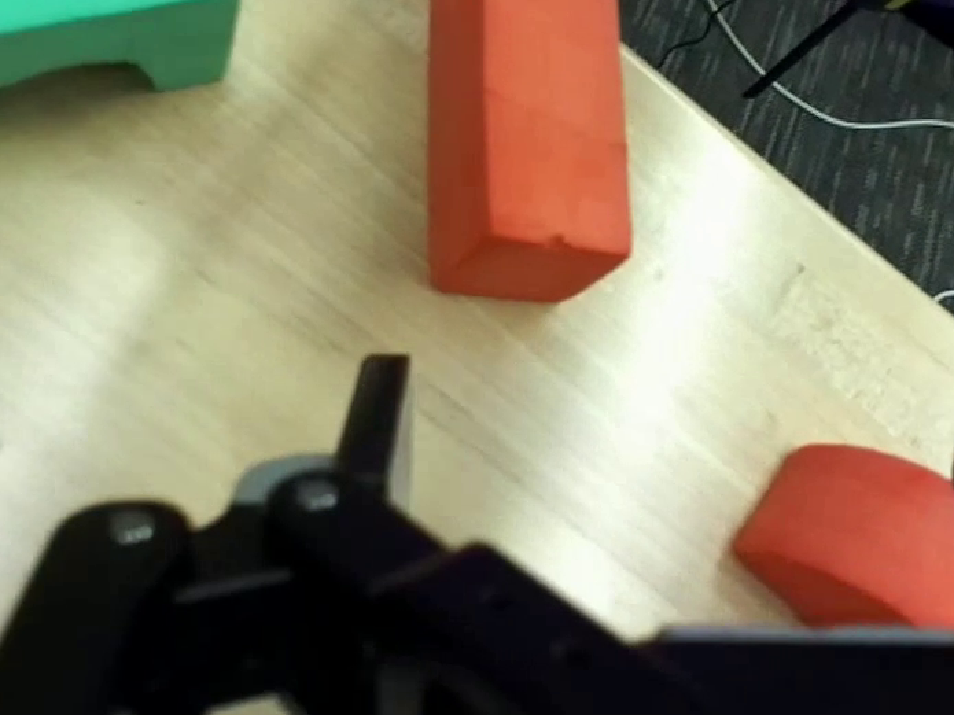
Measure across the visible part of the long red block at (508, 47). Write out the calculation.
Actual size ~ 5.0 cm
Edges: (430, 47), (621, 47)
Size in the image = 621 - 430 = 191 px
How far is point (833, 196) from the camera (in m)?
1.72
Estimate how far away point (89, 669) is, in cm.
8.5
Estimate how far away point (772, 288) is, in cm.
28.3
